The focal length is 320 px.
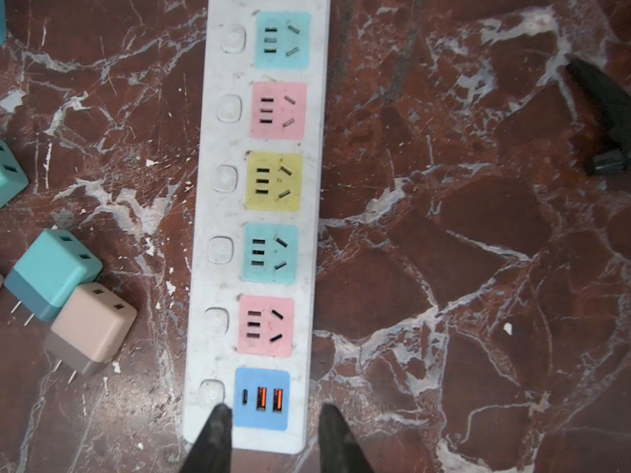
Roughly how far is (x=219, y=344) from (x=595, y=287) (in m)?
0.252

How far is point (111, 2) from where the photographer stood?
22.5cm

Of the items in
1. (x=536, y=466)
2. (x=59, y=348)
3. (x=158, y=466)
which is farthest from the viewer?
(x=536, y=466)

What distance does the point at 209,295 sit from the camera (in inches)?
7.78

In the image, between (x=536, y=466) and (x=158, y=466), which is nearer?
(x=158, y=466)

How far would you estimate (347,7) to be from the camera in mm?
239

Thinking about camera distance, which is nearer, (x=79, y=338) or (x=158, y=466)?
(x=79, y=338)

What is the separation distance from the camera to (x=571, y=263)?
0.247 m

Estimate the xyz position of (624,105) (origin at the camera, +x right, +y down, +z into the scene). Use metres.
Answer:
(0.190, -0.077, 0.233)

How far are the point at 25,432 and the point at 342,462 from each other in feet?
0.917

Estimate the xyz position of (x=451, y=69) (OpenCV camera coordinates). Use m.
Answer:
(0.093, -0.110, 0.243)

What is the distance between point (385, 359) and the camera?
9.29 inches

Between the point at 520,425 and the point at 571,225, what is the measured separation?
13.1 cm

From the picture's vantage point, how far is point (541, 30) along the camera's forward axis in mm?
248

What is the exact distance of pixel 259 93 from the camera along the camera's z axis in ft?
0.664

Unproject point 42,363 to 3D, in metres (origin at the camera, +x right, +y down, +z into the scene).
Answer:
(-0.204, 0.089, 0.217)

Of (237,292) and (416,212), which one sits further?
(416,212)

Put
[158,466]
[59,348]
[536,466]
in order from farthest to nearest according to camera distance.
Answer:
[536,466], [158,466], [59,348]

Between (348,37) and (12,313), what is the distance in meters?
0.314

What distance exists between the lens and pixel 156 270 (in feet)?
0.737

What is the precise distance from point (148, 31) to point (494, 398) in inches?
13.67

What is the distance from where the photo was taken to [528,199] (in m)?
0.245

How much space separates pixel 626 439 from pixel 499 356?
0.093 meters
